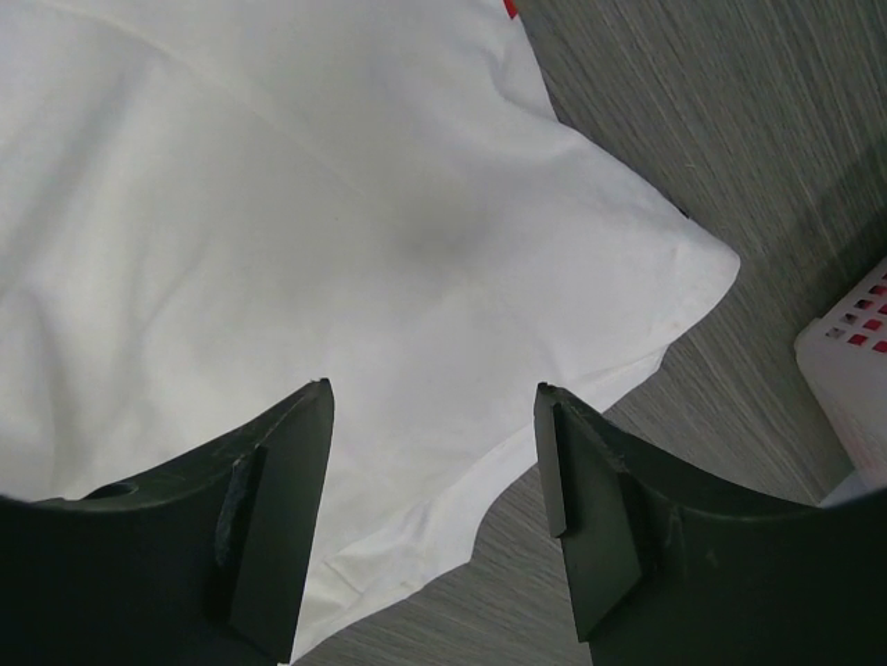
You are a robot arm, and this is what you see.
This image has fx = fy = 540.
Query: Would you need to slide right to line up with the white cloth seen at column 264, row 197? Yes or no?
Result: no
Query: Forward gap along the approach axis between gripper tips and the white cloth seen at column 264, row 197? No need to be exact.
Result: around 7 cm
